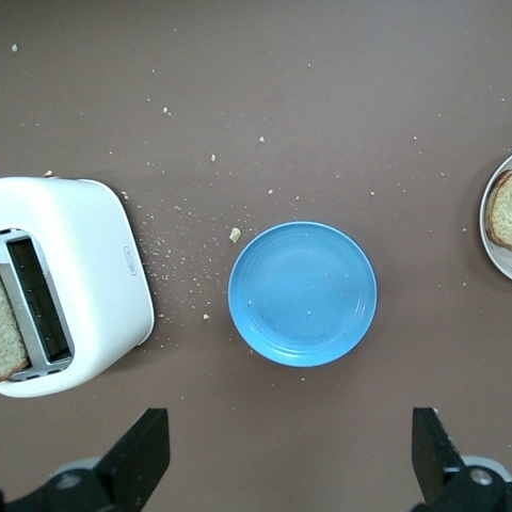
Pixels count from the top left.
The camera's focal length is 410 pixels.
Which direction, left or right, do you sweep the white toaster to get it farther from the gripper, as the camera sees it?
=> left
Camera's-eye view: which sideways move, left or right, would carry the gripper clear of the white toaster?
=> right
